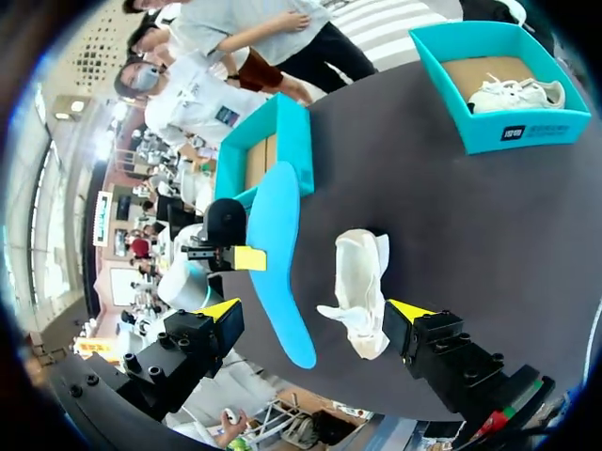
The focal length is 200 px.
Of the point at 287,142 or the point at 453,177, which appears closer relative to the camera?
the point at 453,177

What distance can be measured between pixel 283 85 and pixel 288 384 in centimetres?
198.0

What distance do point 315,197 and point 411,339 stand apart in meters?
0.494

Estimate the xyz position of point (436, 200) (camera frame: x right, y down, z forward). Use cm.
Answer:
(25.1, -6.3, 34.7)

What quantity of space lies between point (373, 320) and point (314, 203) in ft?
1.131

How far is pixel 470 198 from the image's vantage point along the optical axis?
0.300m

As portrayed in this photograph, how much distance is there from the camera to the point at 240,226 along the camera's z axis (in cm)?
29.9

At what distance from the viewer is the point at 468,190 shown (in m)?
0.302

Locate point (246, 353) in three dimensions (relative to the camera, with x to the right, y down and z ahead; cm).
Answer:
(-30.5, 55.6, 73.6)

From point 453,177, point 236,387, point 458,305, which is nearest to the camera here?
point 458,305

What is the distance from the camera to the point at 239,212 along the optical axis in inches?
11.72

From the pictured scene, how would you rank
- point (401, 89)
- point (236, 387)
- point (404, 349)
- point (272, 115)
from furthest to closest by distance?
point (236, 387) > point (272, 115) > point (401, 89) > point (404, 349)

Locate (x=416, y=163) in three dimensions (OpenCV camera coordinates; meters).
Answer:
(0.224, -0.148, 0.377)

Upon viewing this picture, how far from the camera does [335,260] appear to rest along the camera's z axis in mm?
491

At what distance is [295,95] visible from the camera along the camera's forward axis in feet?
4.399

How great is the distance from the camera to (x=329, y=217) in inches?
20.15

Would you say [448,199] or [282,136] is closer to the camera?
[448,199]

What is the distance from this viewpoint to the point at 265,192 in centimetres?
22.8

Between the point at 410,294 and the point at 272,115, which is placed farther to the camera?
the point at 272,115

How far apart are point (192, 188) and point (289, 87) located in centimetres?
136.9

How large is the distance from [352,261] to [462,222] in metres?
0.240

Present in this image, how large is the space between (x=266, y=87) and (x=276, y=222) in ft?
4.966

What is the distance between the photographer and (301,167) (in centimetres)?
51.3
